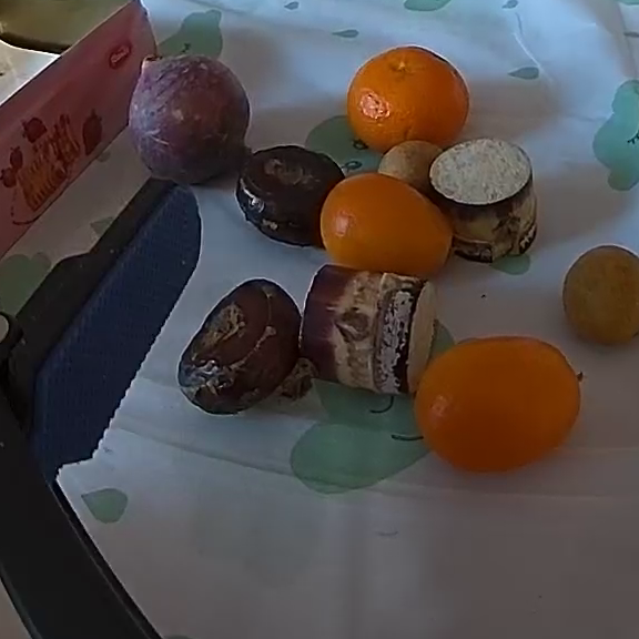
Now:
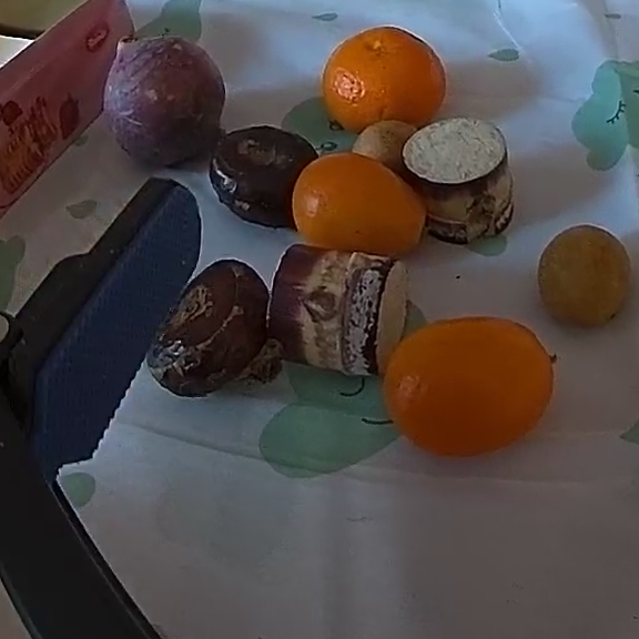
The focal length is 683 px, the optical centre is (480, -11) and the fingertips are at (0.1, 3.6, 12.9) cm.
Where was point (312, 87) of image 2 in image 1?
[335, 105]
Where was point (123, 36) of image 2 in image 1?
[147, 54]
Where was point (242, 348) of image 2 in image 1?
[275, 368]
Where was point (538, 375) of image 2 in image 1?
[564, 393]
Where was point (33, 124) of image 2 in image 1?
[57, 142]
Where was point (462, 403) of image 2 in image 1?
[489, 420]
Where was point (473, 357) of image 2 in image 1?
[501, 375]
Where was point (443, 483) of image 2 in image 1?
[471, 498]
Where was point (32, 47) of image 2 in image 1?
[56, 63]
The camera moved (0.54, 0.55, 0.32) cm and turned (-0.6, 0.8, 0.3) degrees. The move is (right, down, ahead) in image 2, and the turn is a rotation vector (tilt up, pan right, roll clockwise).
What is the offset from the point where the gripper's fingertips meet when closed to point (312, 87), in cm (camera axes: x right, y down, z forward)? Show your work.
Match in image 1: (335, 105)
Lens distortion: too large to triangulate
Depth ≈ 29.1 cm
Right of the camera ≈ -7.4 cm
Down from the camera ≈ 4.3 cm
From the fingertips = (right, down, depth) − fingertips = (-7.4, 4.3, 29.1) − (0.1, 3.6, 12.9) = (-7.5, 0.7, 16.2) cm
Between the fingers? no
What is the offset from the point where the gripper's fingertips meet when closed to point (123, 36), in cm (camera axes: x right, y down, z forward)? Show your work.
Match in image 1: (147, 54)
Lens distortion: too large to triangulate
Depth ≈ 28.8 cm
Right of the camera ≈ -16.7 cm
Down from the camera ≈ 2.2 cm
From the fingertips = (right, down, depth) − fingertips = (-16.7, 2.2, 28.8) − (0.1, 3.6, 12.9) = (-16.8, -1.4, 15.9) cm
Between the fingers? no
